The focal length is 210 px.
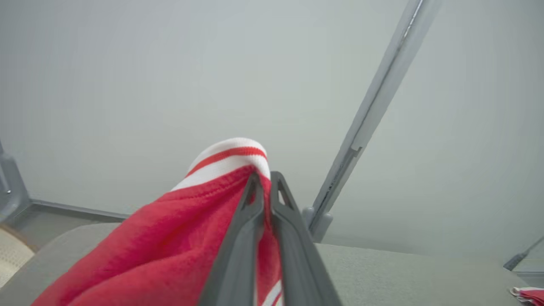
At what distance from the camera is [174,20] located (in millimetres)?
424

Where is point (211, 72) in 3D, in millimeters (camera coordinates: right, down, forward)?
(-142, -207, 486)

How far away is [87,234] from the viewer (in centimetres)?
31.4

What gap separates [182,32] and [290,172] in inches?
17.53

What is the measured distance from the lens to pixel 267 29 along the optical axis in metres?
0.456

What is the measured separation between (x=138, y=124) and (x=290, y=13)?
44.8 cm

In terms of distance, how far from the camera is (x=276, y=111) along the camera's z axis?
1.810 ft

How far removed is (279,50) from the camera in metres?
0.480

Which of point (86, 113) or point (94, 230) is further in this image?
point (86, 113)

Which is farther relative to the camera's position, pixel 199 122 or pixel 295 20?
pixel 199 122

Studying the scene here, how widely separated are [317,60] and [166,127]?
0.414m

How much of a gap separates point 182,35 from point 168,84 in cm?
11.4

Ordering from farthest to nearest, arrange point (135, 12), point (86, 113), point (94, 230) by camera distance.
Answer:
1. point (86, 113)
2. point (135, 12)
3. point (94, 230)

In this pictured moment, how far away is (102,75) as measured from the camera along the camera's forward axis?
45.3cm

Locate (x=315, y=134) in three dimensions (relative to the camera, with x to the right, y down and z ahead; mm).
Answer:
(121, -74, 579)

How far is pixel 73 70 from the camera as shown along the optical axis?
17.27 inches

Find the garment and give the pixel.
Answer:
[170, 242]

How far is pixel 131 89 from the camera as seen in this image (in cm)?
47.7
